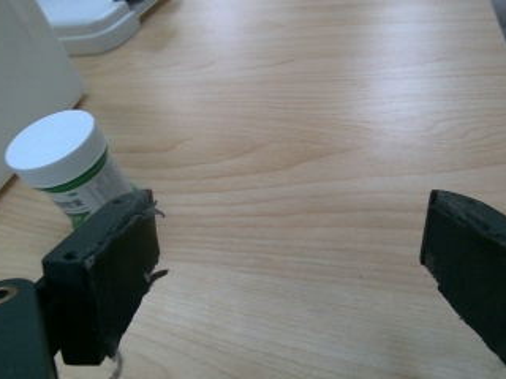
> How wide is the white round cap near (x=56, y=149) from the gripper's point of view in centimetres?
3.6
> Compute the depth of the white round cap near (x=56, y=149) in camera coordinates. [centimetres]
14.5
